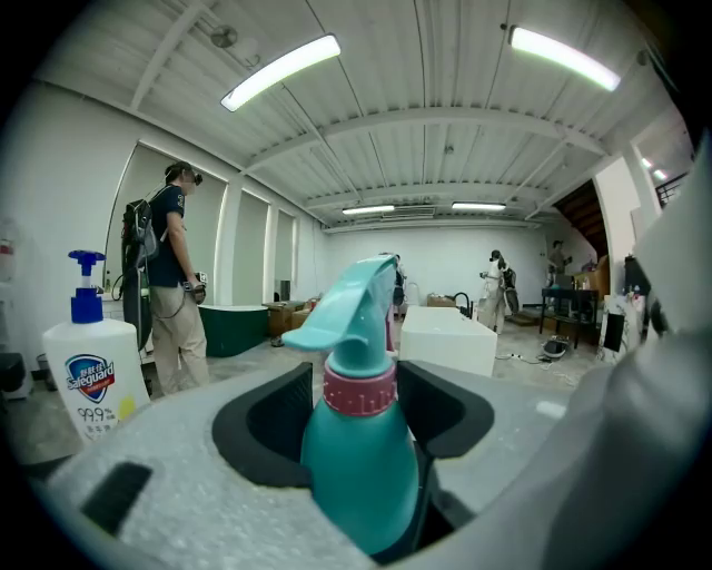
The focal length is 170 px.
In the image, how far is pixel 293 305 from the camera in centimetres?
280.4

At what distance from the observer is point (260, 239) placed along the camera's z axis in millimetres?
2992

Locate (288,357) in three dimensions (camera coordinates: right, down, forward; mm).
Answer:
(-850, 951, 1914)

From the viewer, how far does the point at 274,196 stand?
10.137ft

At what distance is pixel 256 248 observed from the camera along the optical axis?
9.529 ft

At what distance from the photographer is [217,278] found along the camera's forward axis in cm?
216.5

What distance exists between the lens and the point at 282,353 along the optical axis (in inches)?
79.35

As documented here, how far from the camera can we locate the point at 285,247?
3.72 meters

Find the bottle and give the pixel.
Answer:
[359,473]

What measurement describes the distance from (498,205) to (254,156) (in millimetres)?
4620

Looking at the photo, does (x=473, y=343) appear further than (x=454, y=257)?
No

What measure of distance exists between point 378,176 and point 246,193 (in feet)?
8.07

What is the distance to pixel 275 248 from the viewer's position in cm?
329.9

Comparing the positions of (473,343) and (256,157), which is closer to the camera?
(473,343)

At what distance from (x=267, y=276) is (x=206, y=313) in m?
1.68

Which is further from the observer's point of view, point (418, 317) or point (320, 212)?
point (320, 212)

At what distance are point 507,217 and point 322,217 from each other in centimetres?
508.0

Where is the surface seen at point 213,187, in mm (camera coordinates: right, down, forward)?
(-2202, -1450, 1906)
